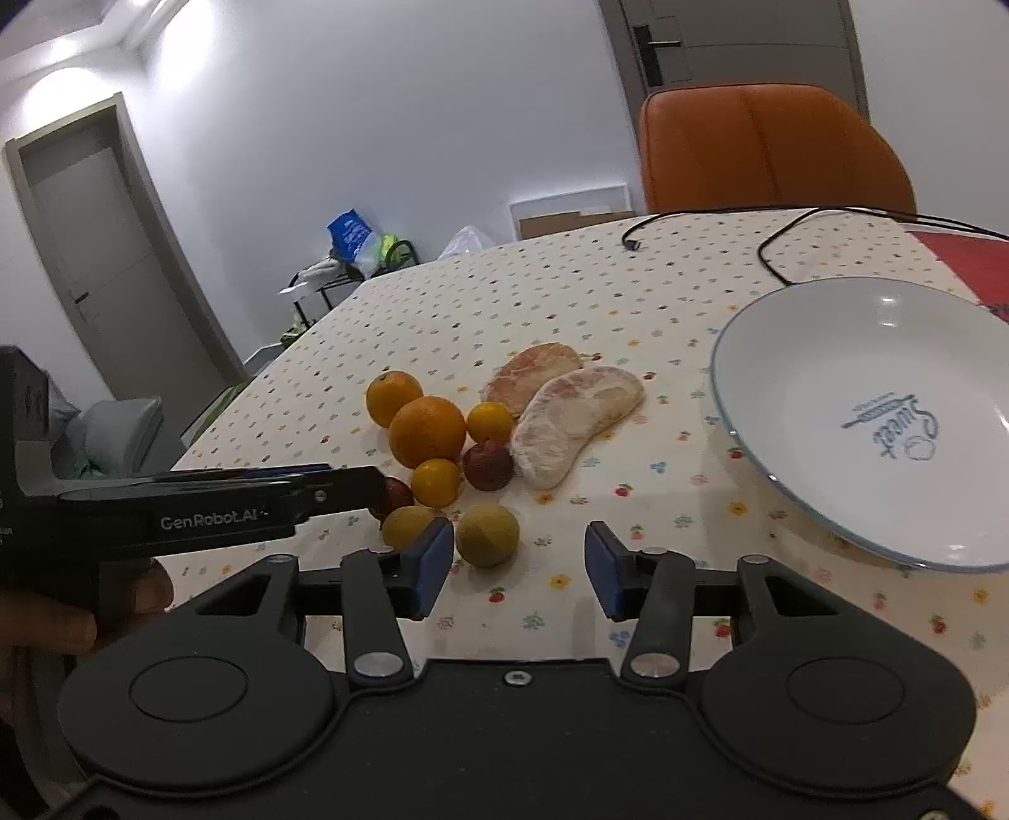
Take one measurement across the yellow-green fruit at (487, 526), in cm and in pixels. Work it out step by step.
Physical size ≈ 2.7 cm
Opposite edges: (487, 504), (487, 566)
Apparent size = 566 − 504 = 62 px
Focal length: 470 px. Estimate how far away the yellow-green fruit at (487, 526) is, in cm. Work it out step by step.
Depth = focal length × physical size / apparent size = 470 × 2.7 / 62 = 20.5 cm
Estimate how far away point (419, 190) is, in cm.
174.1
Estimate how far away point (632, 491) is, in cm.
20.8
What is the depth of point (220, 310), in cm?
241.3
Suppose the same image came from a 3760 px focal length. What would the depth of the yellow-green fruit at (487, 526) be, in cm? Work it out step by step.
Depth = focal length × physical size / apparent size = 3760 × 2.7 / 62 = 163.7 cm
